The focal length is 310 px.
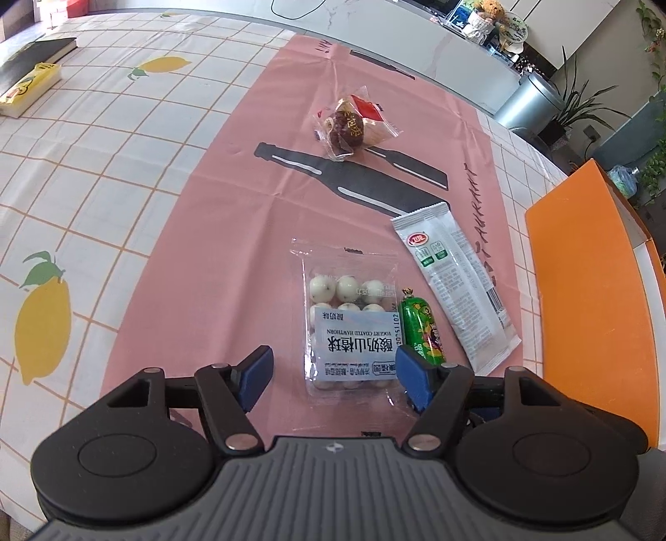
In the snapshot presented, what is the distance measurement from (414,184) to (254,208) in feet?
0.476

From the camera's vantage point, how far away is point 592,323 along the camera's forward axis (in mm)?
192

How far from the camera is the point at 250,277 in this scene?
17.7cm

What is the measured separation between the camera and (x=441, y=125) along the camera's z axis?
0.327m

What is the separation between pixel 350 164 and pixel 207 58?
0.681 feet

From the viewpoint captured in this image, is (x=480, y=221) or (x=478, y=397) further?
(x=480, y=221)

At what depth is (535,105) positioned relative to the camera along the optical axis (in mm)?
1117

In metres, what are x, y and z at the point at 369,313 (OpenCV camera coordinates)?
(0.020, 0.020, 0.175)

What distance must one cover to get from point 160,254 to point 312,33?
60.54 inches

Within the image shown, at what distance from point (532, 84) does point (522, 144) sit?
46.22 inches

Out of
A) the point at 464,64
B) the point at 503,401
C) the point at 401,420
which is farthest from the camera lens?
the point at 464,64

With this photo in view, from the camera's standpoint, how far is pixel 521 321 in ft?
0.798

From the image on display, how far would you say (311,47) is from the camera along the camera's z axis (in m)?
0.317

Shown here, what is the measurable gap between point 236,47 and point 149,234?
10.38 inches

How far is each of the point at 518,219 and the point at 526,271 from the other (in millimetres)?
71

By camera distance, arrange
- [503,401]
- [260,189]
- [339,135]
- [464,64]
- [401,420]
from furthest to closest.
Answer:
[464,64] → [339,135] → [260,189] → [401,420] → [503,401]

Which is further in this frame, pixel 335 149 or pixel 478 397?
pixel 335 149

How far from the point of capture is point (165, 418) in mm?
62

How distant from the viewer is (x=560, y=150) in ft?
5.461

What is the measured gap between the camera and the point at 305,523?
0.039 m

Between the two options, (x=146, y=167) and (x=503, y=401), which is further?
(x=146, y=167)

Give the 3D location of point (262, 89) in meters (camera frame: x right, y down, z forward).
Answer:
(-0.068, -0.180, 0.252)

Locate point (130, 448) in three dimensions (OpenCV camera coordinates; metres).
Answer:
(-0.044, 0.037, 0.049)
